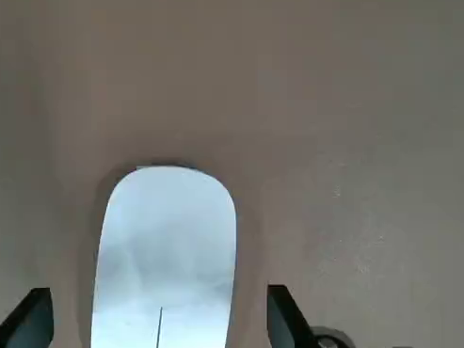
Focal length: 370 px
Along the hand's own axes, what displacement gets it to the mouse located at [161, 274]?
left by 0.0 inches; up by 0.3 inches; back by 0.0 inches

